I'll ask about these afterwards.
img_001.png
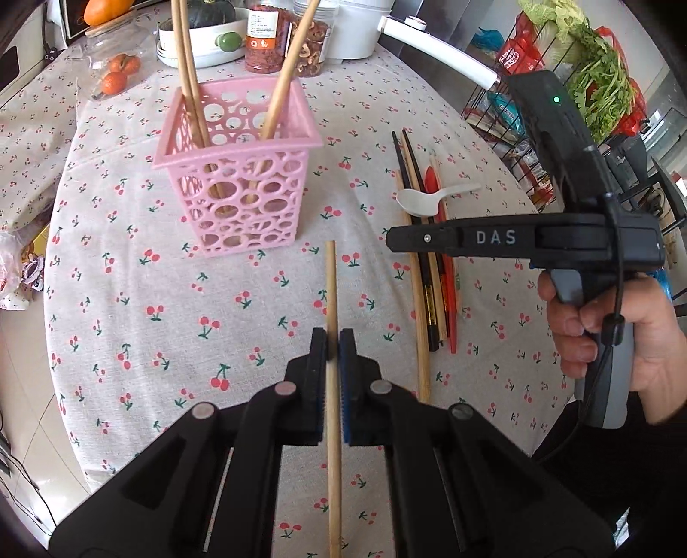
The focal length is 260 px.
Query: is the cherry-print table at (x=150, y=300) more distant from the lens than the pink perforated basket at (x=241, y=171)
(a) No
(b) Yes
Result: b
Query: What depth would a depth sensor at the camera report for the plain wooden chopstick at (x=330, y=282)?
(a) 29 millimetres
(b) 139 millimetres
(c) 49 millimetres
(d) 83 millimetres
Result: b
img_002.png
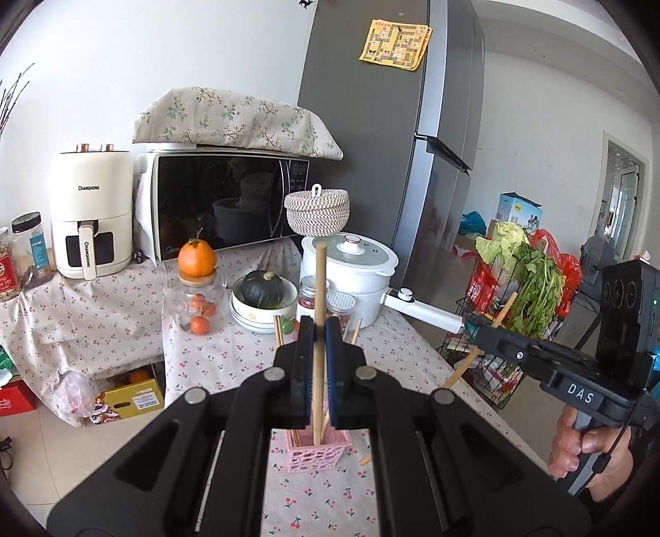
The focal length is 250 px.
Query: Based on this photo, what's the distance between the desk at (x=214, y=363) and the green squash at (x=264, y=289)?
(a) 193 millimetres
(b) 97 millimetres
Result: a
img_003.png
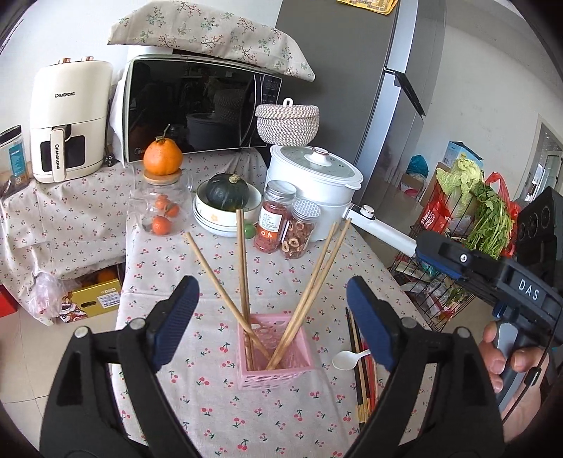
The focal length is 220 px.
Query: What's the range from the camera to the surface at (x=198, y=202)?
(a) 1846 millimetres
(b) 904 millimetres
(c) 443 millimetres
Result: c
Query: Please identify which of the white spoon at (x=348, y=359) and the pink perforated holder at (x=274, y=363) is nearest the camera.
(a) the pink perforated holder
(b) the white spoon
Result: a
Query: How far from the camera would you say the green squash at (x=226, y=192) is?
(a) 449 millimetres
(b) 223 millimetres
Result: a
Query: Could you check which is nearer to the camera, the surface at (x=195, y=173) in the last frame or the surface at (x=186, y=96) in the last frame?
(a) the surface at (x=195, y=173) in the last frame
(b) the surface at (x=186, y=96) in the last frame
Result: b
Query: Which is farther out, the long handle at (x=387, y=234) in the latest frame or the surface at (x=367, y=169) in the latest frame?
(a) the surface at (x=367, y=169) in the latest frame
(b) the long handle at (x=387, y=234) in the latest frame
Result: a
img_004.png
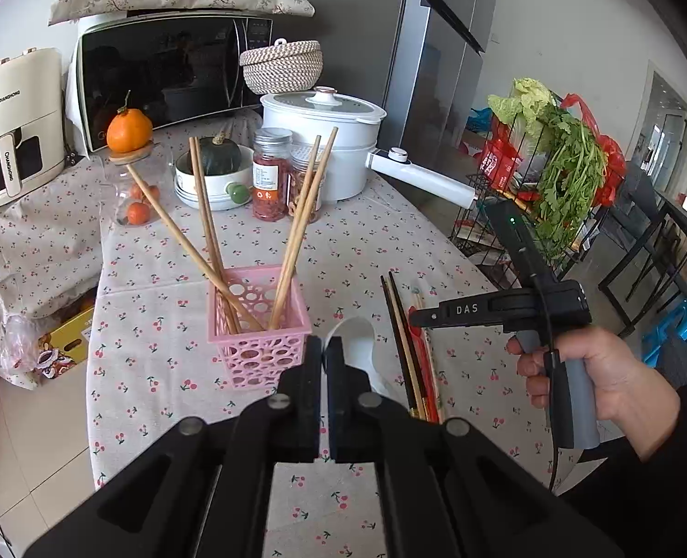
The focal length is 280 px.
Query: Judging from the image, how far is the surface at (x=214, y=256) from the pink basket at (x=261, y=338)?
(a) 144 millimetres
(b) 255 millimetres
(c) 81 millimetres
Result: c
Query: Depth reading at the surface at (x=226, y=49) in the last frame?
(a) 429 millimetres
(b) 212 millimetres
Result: a
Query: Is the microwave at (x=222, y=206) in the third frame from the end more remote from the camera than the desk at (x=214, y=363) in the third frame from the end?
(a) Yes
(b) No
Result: a
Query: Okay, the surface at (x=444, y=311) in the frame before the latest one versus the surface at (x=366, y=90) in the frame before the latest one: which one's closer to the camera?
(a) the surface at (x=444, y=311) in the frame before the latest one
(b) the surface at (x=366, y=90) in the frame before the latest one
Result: a
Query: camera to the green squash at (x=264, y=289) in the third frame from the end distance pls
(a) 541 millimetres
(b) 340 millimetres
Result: a
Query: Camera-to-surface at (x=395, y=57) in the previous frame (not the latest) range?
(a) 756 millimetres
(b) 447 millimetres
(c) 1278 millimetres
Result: b
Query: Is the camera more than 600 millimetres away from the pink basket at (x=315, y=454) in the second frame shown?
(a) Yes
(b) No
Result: b
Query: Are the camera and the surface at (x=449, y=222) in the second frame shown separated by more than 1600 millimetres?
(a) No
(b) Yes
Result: a
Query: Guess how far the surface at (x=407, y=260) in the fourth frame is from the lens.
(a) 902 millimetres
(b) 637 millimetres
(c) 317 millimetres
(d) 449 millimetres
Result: d
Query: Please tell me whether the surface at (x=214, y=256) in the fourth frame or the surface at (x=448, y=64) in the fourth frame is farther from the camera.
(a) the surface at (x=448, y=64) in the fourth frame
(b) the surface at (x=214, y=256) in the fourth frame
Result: a
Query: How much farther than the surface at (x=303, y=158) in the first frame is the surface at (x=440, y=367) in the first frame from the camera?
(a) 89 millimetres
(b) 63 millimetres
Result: b
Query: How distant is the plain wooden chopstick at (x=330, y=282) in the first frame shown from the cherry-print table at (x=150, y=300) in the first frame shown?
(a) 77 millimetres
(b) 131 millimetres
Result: b
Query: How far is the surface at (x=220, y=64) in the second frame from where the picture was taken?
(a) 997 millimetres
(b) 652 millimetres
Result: b
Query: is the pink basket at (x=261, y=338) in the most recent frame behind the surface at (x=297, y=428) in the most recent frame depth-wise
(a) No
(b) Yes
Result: b
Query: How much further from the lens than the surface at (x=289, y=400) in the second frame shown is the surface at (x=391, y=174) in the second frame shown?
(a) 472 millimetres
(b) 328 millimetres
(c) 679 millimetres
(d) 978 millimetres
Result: c
